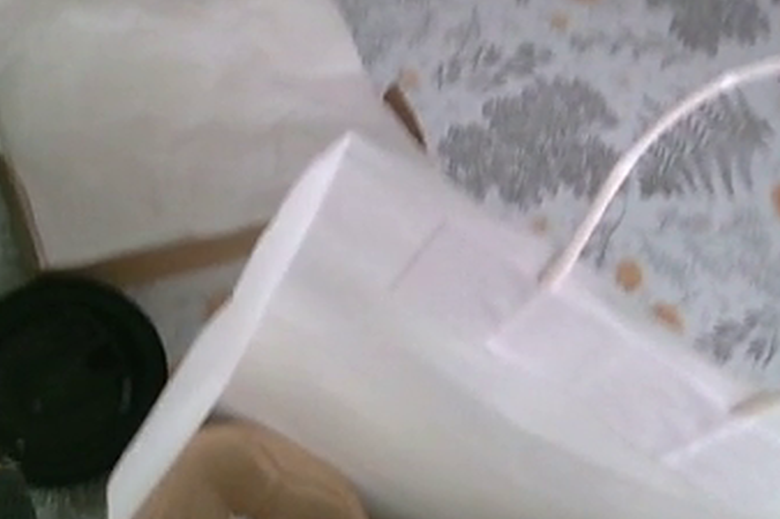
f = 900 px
Input: Drag the black round lid at pixel (56, 370) horizontally toward the nearest side edge of the frame. Which of its sides is at the front, left or right?
Output: left
Input: Suppose I mirror this picture across its horizontal axis. Would the black round lid at pixel (56, 370) then appear on the right or left?
Output: left
